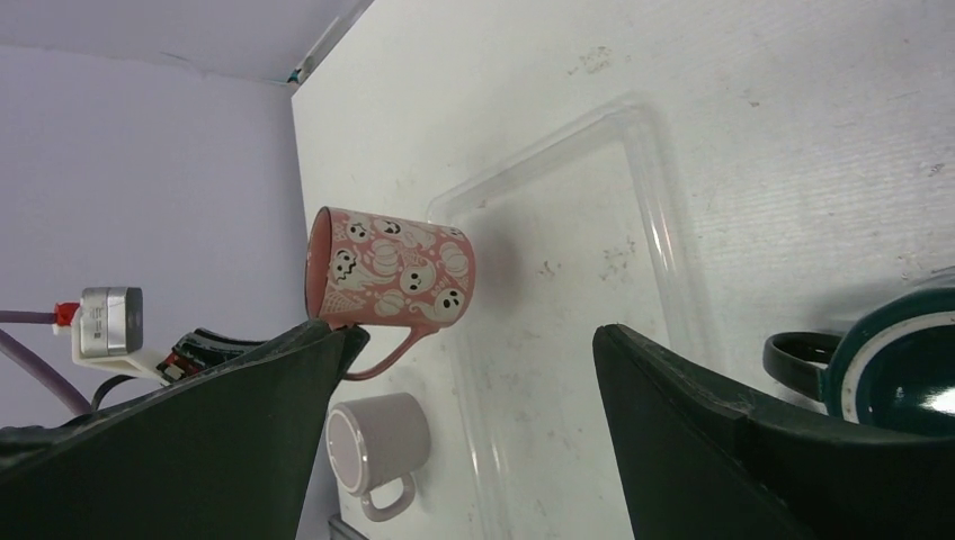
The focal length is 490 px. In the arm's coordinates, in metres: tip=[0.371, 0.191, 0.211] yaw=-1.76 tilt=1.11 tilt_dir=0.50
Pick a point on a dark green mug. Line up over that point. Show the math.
Dark green mug: at (883, 385)
Going straight down, the gripper lands at: (749, 277)
Gap right in the image ≈ 0.080 m
Gap up in the image ≈ -0.022 m
Image right, in the arm's axes = (cos(yaw), sin(yaw)) = (cos(-1.76), sin(-1.76)) = (-0.188, -0.982)
Image up, in the arm's axes = (-sin(yaw), cos(yaw)) = (0.982, -0.188)
Move = gap right * image right + gap up * image up = 0.080 * (-0.188, -0.982) + (-0.022) * (0.982, -0.188) = (-0.037, -0.074) m
Goal = tip + move = (0.371, 0.191) + (-0.037, -0.074) = (0.334, 0.117) m
Length of the move = sqrt((-0.037)^2 + (-0.074)^2) = 0.083 m
Lined up to begin with (within 0.02 m)? 0.083 >= 0.02, so no
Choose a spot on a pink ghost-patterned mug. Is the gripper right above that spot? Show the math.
Pink ghost-patterned mug: at (389, 264)
Going straight down, the gripper lands at: (749, 277)
Gap right in the image ≈ -0.201 m
Gap up in the image ≈ -0.002 m
Image right, in the arm's axes = (cos(yaw), sin(yaw)) = (cos(-1.76), sin(-1.76)) = (-0.188, -0.982)
Image up, in the arm's axes = (-sin(yaw), cos(yaw)) = (0.982, -0.188)
Move = gap right * image right + gap up * image up = -0.201 * (-0.188, -0.982) + (-0.002) * (0.982, -0.188) = (0.036, 0.198) m
Goal = tip + move = (0.371, 0.191) + (0.036, 0.198) = (0.407, 0.389) m
Length of the move = sqrt(0.036^2 + 0.198^2) = 0.201 m
Lined up (within 0.02 m)? 0.201 >= 0.02, so no
